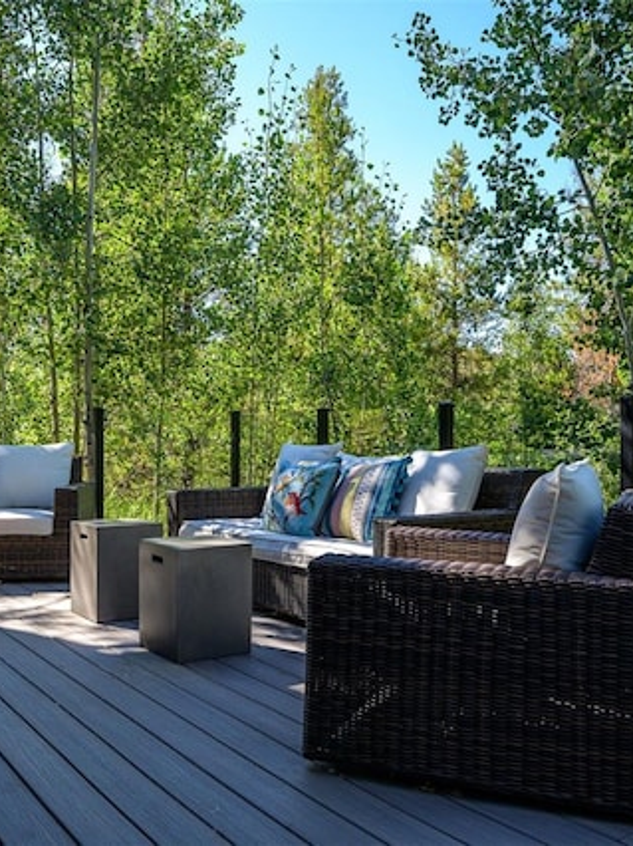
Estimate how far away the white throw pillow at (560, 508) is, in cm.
239.6
